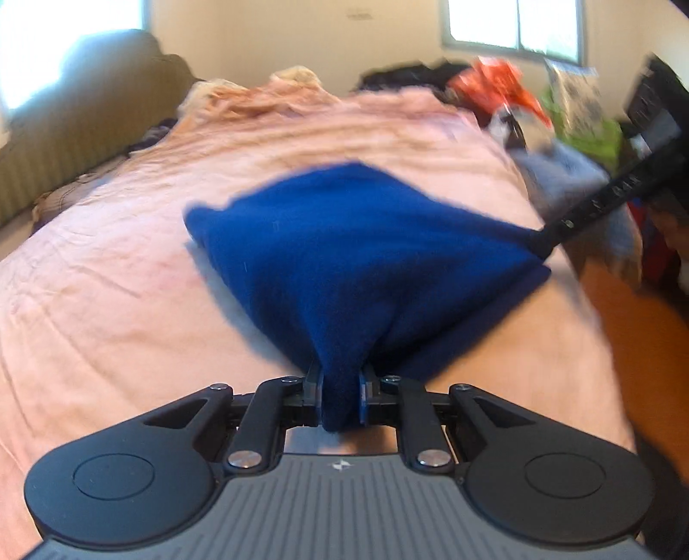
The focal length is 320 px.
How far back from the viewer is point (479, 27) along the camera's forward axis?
1.55 metres

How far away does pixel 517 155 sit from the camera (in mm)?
524

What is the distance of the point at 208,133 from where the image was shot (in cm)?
82.0

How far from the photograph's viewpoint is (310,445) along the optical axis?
13.5cm

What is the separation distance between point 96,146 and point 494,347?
1854 mm

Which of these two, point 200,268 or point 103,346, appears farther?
point 200,268

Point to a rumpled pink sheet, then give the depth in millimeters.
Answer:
[107, 302], 235 millimeters

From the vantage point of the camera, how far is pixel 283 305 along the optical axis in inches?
6.33

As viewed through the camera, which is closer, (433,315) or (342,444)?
(342,444)

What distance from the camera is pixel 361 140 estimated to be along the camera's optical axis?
573mm

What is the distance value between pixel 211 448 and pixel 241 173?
485 millimetres

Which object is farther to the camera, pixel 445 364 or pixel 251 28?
pixel 251 28

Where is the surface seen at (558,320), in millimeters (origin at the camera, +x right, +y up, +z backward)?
(148, -21, -180)

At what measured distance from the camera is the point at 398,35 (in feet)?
5.63

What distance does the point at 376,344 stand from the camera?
14.1cm

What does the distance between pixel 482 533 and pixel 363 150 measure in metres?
0.56

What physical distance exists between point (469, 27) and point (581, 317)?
95.48 inches

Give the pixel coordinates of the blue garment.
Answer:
[344,241]

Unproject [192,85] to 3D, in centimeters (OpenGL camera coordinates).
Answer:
(-103.6, 143.1, -177.3)
